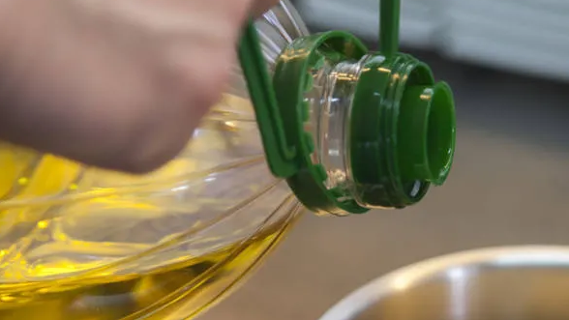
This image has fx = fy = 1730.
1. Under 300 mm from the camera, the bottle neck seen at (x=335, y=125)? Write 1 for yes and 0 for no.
0
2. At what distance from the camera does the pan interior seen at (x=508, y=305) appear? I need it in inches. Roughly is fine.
23 in.
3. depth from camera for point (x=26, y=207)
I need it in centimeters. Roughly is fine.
The depth is 50 cm.
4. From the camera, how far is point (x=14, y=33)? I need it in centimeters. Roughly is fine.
The depth is 38 cm.
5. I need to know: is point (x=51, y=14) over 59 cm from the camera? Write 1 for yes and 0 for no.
0
